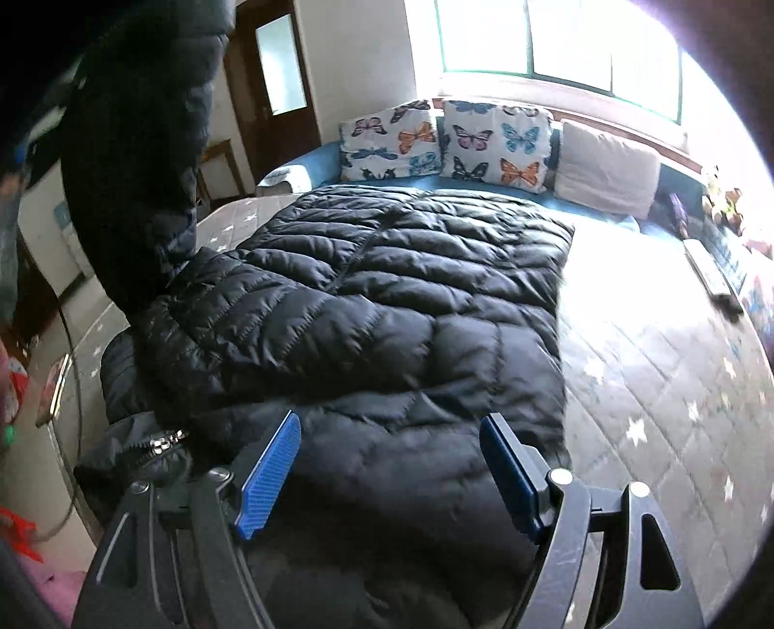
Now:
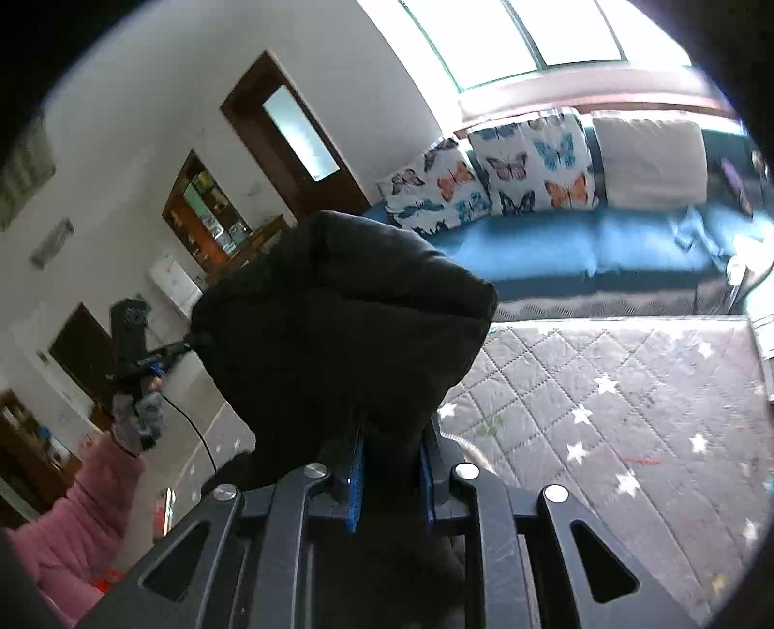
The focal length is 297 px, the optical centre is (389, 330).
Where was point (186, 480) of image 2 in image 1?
[89, 350]
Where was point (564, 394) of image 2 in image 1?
hidden
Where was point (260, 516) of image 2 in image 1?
on the gripper
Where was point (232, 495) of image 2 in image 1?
on the gripper
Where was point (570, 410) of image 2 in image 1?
hidden
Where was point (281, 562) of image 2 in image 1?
on the gripper
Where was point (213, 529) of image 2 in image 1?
on the gripper
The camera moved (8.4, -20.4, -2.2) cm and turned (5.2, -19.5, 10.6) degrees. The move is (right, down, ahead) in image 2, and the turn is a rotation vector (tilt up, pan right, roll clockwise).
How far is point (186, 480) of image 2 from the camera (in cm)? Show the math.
In image 1: (89, 350)
Lens distortion: too large to triangulate
Estimated depth: about 54.4 cm
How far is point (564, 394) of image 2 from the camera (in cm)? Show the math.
In image 1: hidden, so can't triangulate
Estimated depth: about 31.2 cm
